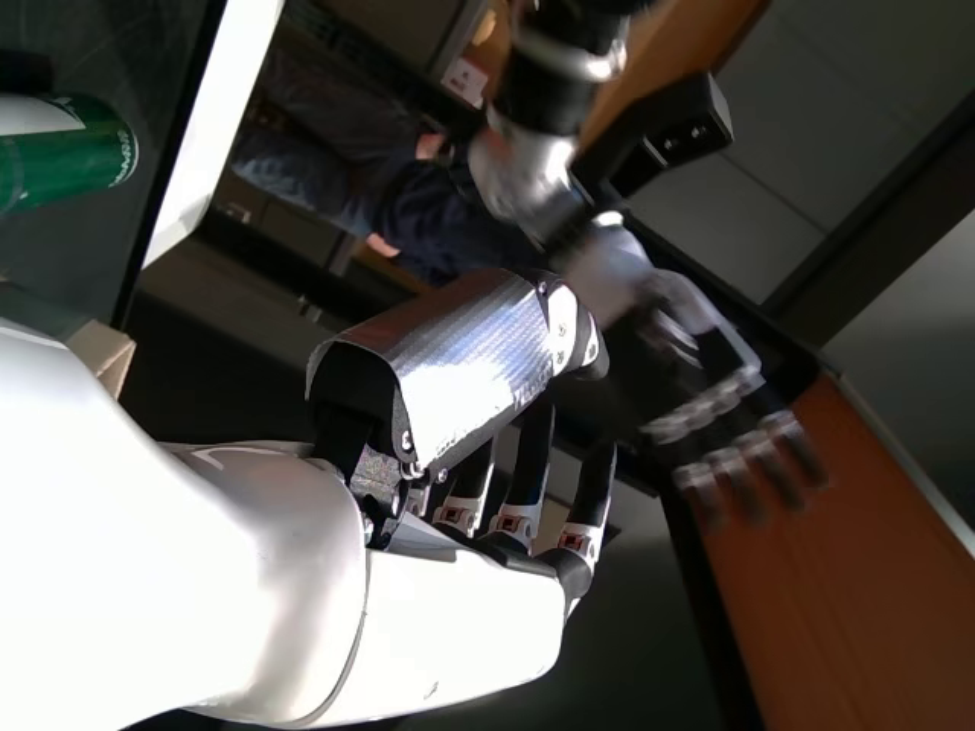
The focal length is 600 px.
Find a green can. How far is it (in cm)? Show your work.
Location: (66, 153)
Opposite edges: (69, 96), (69, 195)
Size in the image = 195 - 96 = 99 px
True size ≈ 4.9 cm
Depth = focal length × true size / size in the image = 600 × 4.9 / 99 = 29.7 cm
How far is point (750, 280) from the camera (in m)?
2.37
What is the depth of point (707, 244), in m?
2.32
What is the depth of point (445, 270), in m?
1.78
